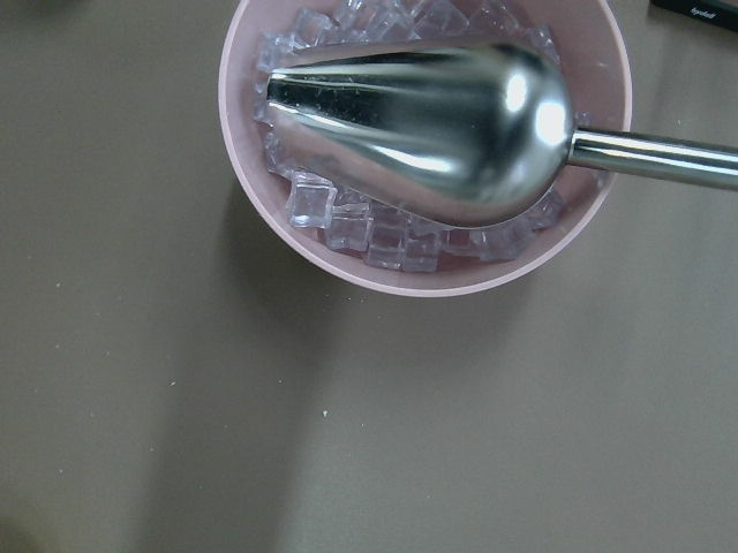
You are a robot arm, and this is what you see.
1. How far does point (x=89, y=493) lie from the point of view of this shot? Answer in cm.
33.4cm
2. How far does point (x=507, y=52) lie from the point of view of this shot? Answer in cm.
24.5cm
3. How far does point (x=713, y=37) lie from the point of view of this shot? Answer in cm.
36.3cm
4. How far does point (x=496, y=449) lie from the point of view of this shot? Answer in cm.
34.2cm
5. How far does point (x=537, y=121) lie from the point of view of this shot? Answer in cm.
23.8cm
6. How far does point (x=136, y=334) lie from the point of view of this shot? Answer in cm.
34.2cm
